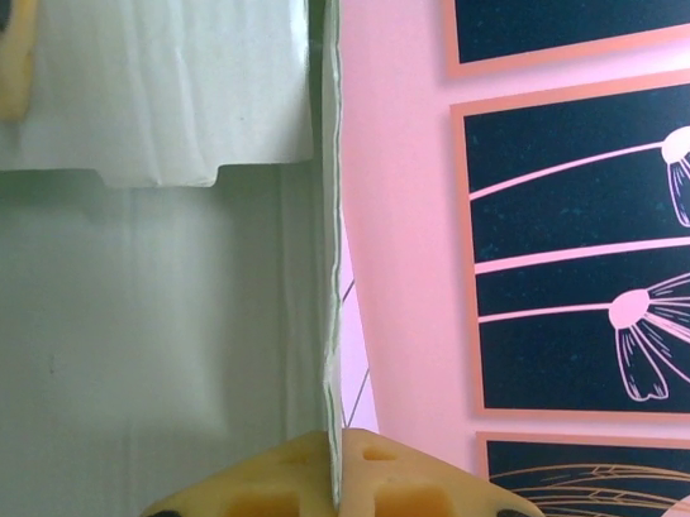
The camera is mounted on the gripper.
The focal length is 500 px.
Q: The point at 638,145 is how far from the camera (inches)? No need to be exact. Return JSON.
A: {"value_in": 17}
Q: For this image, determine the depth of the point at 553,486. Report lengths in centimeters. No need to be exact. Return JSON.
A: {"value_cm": 56}
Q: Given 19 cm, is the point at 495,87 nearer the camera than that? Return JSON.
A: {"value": false}
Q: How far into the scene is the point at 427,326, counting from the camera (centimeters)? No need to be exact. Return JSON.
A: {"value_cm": 52}
